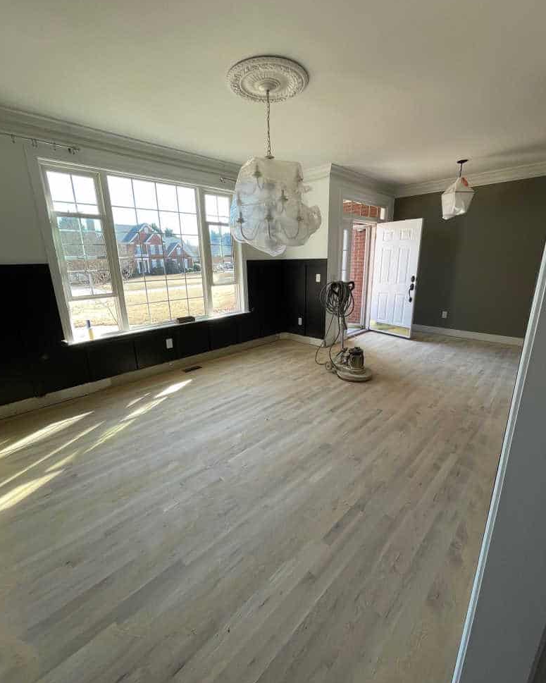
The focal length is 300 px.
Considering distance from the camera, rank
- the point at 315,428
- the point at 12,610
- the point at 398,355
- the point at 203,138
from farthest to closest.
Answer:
the point at 398,355
the point at 203,138
the point at 315,428
the point at 12,610

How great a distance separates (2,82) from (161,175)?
168 cm

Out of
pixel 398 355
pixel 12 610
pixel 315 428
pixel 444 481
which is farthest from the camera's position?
pixel 398 355

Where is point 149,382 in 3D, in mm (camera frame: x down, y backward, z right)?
(517, -3847, -1561)

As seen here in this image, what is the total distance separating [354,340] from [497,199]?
3.20 m

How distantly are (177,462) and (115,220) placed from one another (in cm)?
288

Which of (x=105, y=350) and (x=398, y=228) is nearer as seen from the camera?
(x=105, y=350)

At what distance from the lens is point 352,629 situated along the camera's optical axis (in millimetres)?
1263

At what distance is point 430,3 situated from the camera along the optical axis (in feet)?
5.43

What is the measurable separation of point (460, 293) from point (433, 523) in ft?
15.9

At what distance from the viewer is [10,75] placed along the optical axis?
2.22 m

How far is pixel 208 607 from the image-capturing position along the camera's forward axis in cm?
136

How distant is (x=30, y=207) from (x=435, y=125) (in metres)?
4.12

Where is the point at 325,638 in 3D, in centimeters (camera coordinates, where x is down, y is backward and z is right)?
(122, -123, 21)

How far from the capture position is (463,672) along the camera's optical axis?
23.6 inches

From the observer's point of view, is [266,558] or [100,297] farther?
[100,297]

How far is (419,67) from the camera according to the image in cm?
218

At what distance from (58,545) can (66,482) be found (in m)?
0.56

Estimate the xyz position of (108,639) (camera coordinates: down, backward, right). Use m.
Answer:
(1.23, -1.25, -0.67)

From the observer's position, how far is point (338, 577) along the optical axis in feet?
4.81

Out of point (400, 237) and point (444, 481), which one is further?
point (400, 237)

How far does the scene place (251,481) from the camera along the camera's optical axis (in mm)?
2110

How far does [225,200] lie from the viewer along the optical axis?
4.63 m
